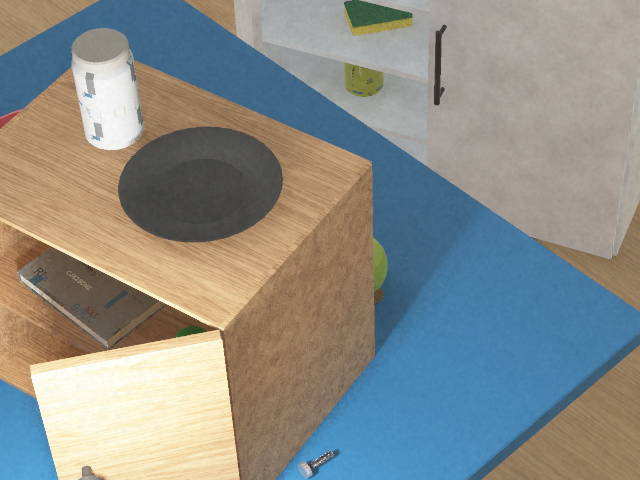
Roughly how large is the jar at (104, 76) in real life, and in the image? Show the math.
Actual size ≈ 12.8 cm
Edges: (96, 29), (118, 148)
Apparent size = √((118 - 96)² + (148 - 29)²) = 121 px
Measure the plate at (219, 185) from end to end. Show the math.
Actual size ≈ 16.6 cm
Edges: (118, 185), (281, 185)
Apparent size = 281 - 118 = 163 px
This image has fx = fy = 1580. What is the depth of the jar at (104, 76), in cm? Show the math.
Distance = focal length × actual size / apparent size = 1580 × 12.8 / 121 = 167.1 cm
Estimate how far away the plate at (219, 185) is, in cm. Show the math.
Distance = focal length × actual size / apparent size = 1580 × 16.6 / 163 = 160.9 cm
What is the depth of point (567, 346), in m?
1.87
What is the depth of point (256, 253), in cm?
155.7
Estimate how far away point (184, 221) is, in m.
1.58
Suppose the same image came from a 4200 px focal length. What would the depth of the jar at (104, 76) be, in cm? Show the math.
Distance = focal length × actual size / apparent size = 4200 × 12.8 / 121 = 444.3 cm
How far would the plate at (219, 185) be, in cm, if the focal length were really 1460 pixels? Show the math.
Distance = focal length × actual size / apparent size = 1460 × 16.6 / 163 = 148.7 cm
